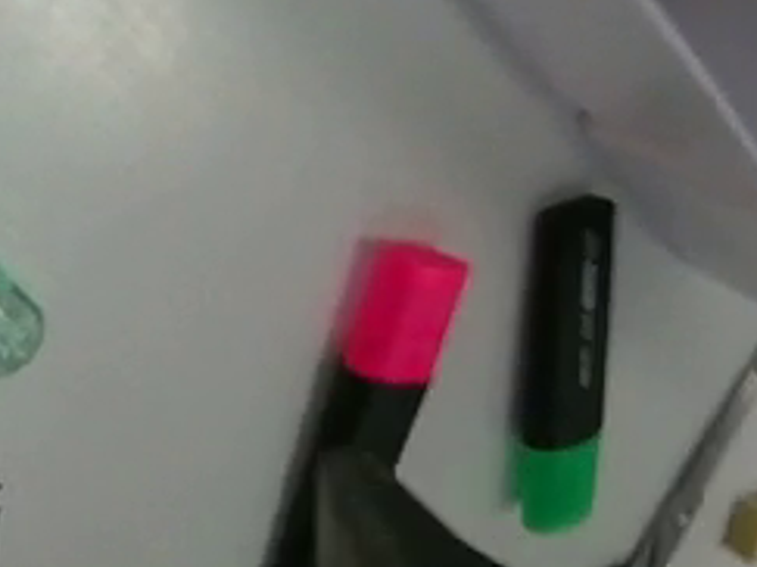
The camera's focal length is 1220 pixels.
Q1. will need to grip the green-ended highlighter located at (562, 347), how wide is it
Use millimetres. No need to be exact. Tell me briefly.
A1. That'd be about 24 millimetres.

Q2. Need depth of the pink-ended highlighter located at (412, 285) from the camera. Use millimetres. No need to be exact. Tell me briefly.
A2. Depth: 300 millimetres.

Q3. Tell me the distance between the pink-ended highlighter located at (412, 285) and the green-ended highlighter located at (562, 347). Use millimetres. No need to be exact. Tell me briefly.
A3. The distance is about 64 millimetres.

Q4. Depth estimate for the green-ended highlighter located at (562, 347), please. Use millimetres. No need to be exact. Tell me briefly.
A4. Approximately 338 millimetres.

